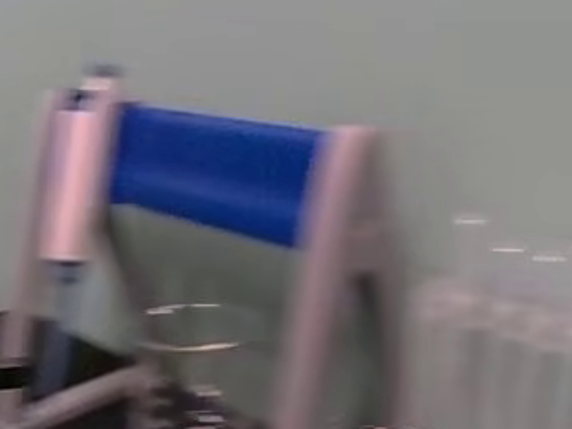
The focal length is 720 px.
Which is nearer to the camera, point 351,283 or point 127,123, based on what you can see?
point 351,283

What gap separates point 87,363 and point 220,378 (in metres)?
0.28

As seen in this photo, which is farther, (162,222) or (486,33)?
(162,222)

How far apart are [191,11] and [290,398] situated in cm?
33.9

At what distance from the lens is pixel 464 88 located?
443mm

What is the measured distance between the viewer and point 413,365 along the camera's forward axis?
1.350 ft

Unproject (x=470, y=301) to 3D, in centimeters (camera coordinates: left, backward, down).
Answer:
(-10.4, -39.7, 4.9)

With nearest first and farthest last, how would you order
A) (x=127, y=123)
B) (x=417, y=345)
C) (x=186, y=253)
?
(x=417, y=345) < (x=127, y=123) < (x=186, y=253)

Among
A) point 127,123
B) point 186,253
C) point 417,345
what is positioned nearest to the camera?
point 417,345

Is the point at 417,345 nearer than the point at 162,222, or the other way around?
the point at 417,345

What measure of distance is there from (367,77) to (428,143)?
0.06m

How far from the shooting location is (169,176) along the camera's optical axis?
488 millimetres

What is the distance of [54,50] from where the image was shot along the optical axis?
74.1 centimetres

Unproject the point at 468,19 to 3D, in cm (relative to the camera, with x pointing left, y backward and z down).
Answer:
(-10.9, -43.5, -11.5)

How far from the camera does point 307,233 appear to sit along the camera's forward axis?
40.3cm

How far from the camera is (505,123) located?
1.404 feet

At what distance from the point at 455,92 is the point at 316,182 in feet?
0.37

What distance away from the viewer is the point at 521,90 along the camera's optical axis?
418 mm

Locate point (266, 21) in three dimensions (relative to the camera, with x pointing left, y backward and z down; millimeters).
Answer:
(13, -545, -139)

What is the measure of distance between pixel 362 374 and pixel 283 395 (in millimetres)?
149

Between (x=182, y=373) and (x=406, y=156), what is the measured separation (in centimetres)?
21.0

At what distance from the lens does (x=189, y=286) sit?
26.07 inches

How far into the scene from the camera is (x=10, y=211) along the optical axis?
86.2cm
